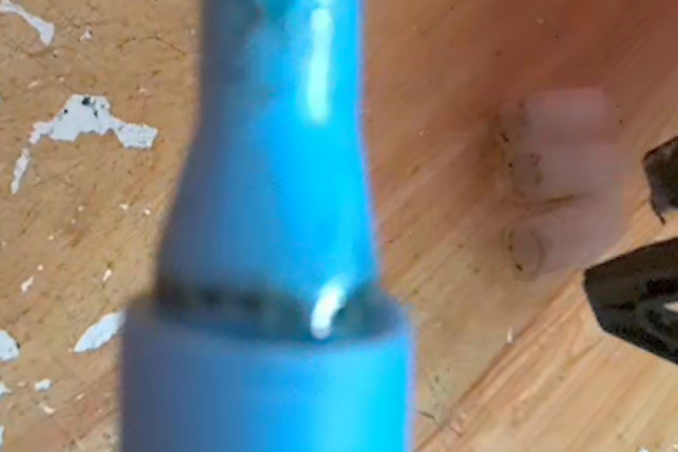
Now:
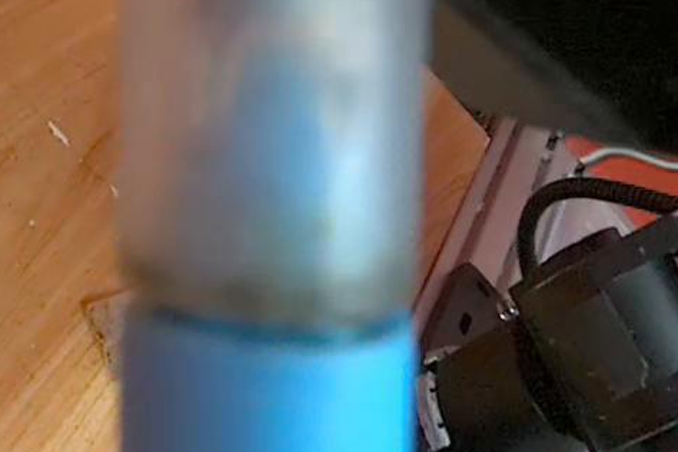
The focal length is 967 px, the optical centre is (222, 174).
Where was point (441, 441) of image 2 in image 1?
out of view
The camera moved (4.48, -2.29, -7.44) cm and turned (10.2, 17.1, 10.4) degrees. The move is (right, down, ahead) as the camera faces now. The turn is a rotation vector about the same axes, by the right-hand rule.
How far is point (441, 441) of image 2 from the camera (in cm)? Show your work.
Match in image 1: out of view, so can't triangulate
Depth ≈ 44.4 cm
